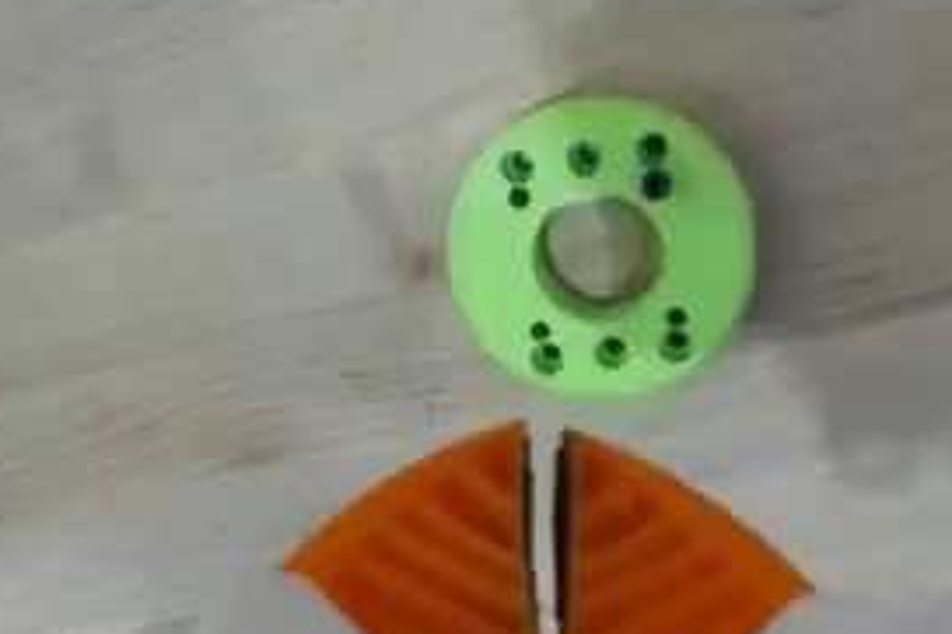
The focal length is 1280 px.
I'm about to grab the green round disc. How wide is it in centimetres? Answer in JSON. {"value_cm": 8.7}
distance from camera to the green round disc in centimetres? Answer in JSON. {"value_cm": 36.0}
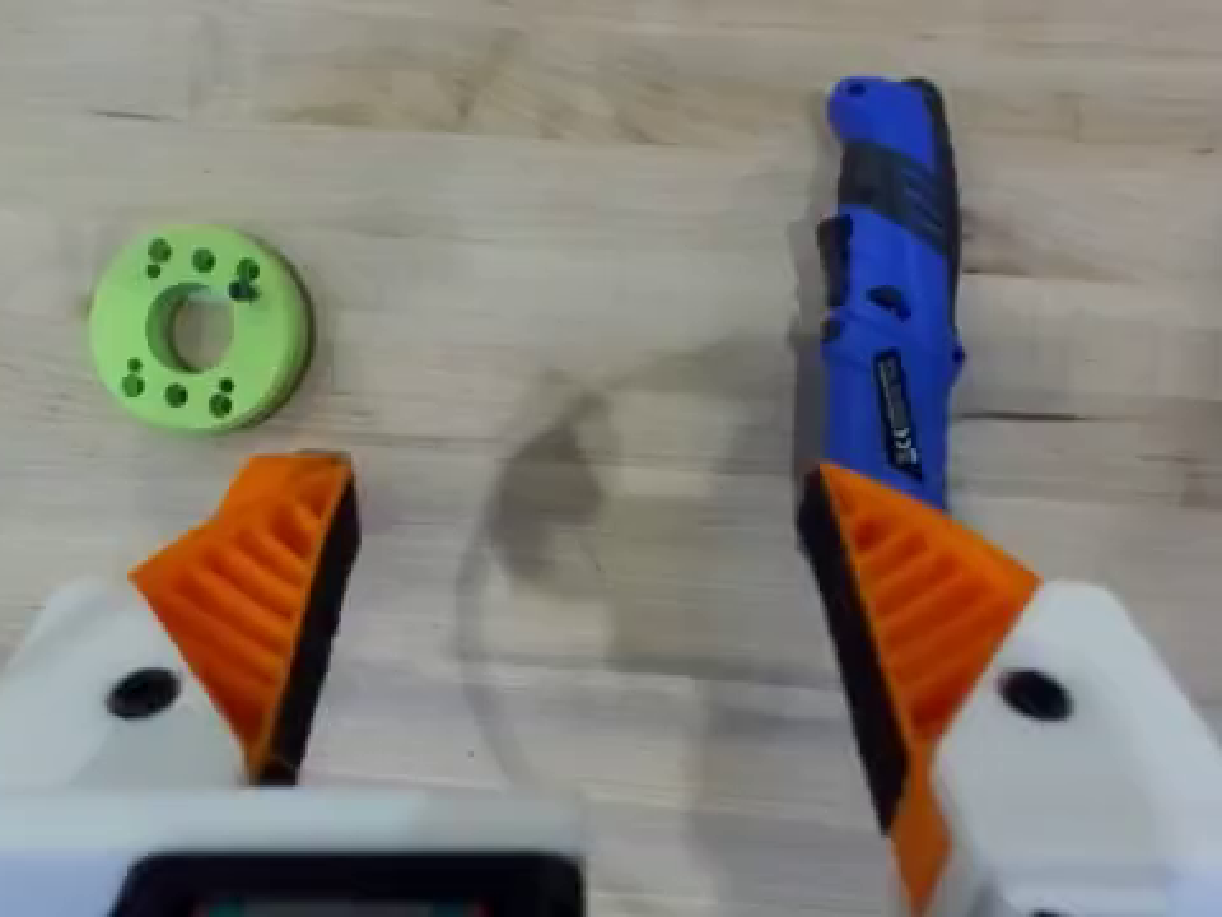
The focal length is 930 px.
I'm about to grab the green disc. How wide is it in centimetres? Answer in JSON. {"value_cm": 9.1}
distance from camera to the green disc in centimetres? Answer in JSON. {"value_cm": 38.6}
